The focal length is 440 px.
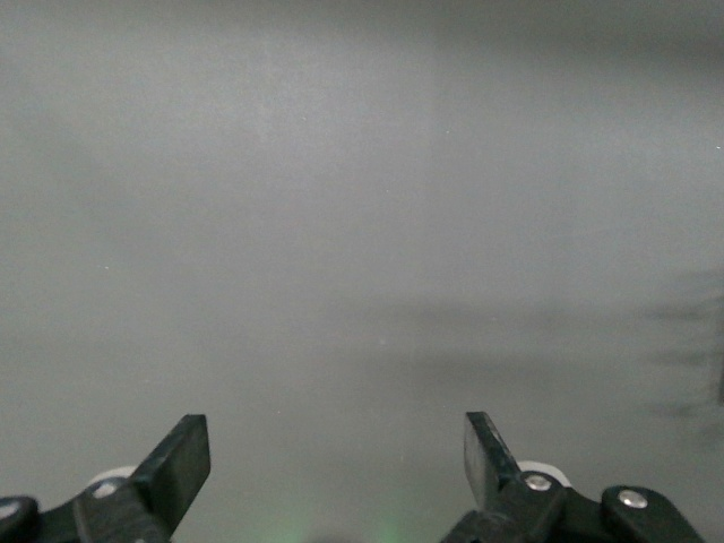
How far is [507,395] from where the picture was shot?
0.62 m

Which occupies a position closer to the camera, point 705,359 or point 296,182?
point 296,182

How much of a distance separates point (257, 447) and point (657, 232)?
2.075 ft

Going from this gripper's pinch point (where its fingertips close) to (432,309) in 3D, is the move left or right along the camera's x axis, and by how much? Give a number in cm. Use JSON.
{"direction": "right", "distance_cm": 10.2}

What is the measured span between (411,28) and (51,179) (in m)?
0.50

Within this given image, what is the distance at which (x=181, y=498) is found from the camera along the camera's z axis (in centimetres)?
13.0

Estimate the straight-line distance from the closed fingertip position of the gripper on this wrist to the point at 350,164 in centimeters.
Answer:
44.9

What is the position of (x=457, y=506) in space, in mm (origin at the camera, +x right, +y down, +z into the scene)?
(139, 347, 657)

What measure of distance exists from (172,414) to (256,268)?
25.4cm

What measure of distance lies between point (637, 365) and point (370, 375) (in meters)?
0.38

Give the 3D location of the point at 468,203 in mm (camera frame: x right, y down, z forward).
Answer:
(135, -96, 571)

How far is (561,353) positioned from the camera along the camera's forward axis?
60.9 centimetres

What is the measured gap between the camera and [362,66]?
0.54 m

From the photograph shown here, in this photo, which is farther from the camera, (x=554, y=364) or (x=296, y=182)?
(x=554, y=364)

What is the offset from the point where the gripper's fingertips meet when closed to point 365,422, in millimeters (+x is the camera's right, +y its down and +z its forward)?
(11, 149, 469)

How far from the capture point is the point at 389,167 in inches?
22.18

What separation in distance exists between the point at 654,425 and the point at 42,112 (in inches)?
36.86

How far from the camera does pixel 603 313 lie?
598mm

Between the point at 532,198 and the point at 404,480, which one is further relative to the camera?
the point at 404,480

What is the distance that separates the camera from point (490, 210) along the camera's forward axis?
573 mm

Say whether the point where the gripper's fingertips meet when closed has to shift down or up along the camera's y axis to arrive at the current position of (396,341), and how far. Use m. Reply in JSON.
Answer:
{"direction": "down", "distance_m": 0.027}

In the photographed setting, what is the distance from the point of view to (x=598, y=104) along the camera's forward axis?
545 mm

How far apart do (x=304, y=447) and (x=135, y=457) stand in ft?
0.84

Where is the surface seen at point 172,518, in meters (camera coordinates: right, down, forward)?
(-0.054, 0.067, 0.121)

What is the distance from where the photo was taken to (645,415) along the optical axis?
2.054 ft
